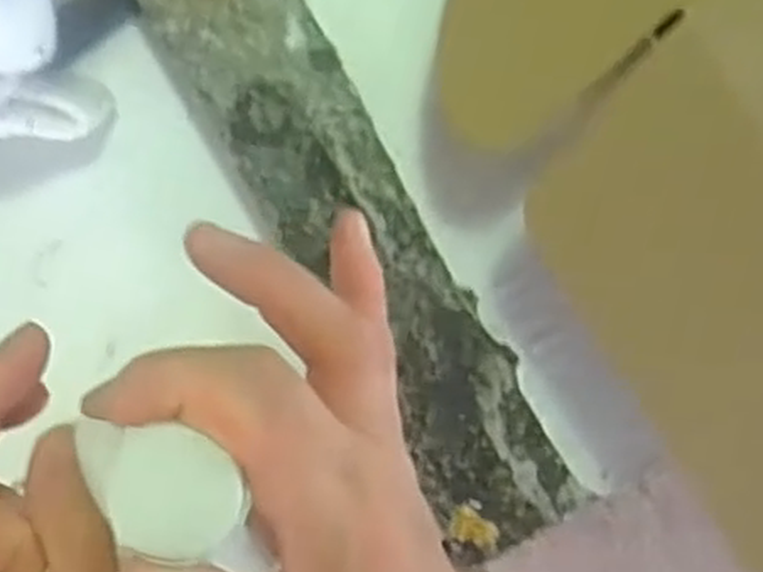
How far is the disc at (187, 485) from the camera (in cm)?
21.4
